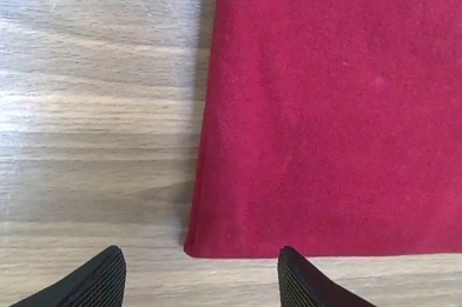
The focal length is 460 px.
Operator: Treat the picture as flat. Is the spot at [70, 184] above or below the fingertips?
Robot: above
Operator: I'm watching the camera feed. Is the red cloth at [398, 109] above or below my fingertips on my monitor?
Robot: above
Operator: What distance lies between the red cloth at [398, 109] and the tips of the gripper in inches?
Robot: ~4.0 inches
